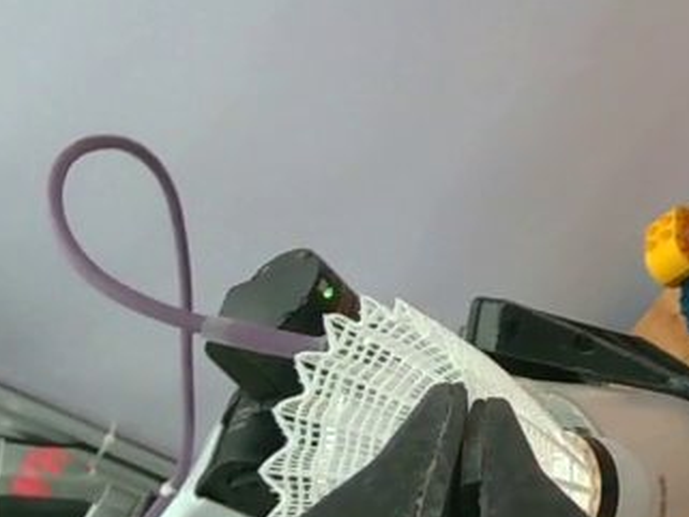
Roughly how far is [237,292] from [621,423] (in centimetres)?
20.3

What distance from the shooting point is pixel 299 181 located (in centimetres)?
79.2

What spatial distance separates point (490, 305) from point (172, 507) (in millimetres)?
297

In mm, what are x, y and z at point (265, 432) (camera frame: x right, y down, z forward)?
(-38, 89, 481)

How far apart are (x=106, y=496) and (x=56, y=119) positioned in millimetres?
346

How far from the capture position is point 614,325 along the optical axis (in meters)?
0.851

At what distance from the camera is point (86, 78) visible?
758 millimetres

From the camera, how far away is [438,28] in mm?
743

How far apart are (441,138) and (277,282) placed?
382 mm

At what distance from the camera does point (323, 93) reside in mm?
764

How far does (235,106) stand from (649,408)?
0.503 metres

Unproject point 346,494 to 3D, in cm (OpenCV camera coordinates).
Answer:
(0.1, 2.5, 9.7)

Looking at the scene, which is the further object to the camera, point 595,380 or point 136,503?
point 136,503

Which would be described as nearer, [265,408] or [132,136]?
[265,408]

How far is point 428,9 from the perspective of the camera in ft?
2.419

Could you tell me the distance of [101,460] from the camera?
87.3 cm

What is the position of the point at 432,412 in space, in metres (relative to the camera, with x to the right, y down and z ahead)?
(0.012, 0.021, 0.125)

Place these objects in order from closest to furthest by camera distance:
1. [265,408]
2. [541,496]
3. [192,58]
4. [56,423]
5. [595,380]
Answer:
1. [541,496]
2. [595,380]
3. [265,408]
4. [192,58]
5. [56,423]

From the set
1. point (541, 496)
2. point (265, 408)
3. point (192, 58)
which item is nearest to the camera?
point (541, 496)

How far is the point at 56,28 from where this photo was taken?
744 millimetres

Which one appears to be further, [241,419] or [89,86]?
[89,86]

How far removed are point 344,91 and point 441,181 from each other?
0.365 ft

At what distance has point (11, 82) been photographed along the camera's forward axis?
75.9 centimetres
